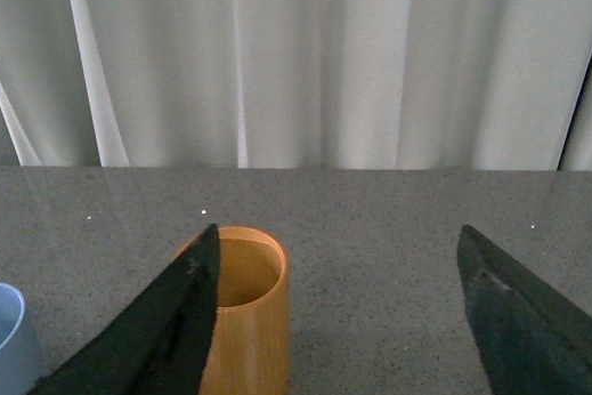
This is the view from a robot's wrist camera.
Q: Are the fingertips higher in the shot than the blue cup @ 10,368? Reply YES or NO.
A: YES
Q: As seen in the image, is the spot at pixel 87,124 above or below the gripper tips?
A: above
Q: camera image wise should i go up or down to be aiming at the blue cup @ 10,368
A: down
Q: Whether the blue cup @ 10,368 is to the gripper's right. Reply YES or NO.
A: NO
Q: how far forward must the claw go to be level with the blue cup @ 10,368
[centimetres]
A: 9.8 cm
